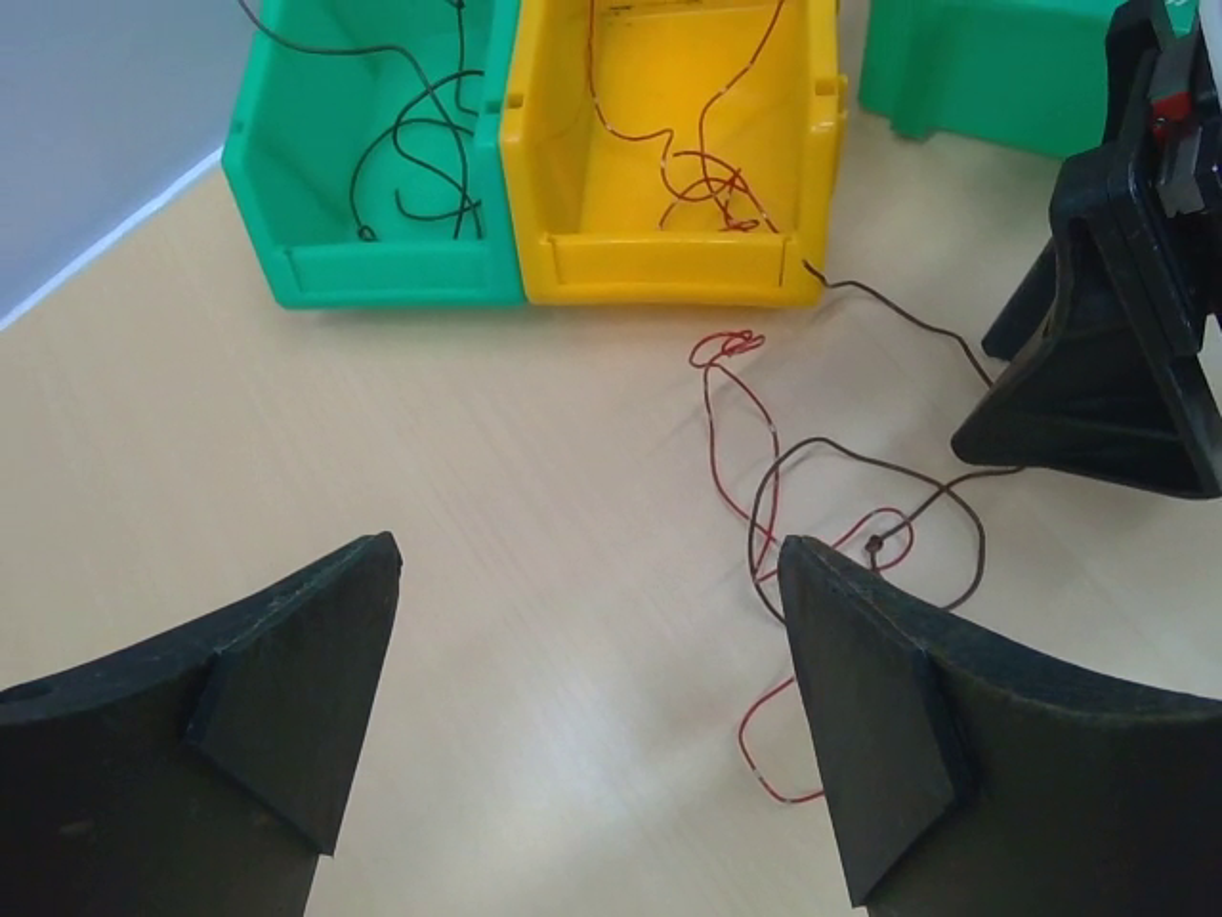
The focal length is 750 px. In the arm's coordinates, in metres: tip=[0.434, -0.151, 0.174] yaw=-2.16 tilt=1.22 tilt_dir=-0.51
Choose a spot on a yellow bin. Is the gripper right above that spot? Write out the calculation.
Yellow bin: at (596, 170)
Where the gripper would land: (690, 631)
Error right in the picture ≈ -0.034 m
Error up in the picture ≈ 0.212 m
Picture right, in the arm's axes = (cos(yaw), sin(yaw)) = (cos(-2.16), sin(-2.16)) = (-0.556, -0.831)
Picture up, in the arm's axes = (-sin(yaw), cos(yaw)) = (0.831, -0.556)
Move = error right * picture right + error up * picture up = -0.034 * (-0.556, -0.831) + 0.212 * (0.831, -0.556) = (0.195, -0.090) m
Goal = tip + move = (0.434, -0.151) + (0.195, -0.090) = (0.629, -0.241) m
Distance to move = sqrt(0.195^2 + (-0.090)^2) = 0.215 m
Lined up (within 0.02 m)? 0.215 >= 0.02, so no
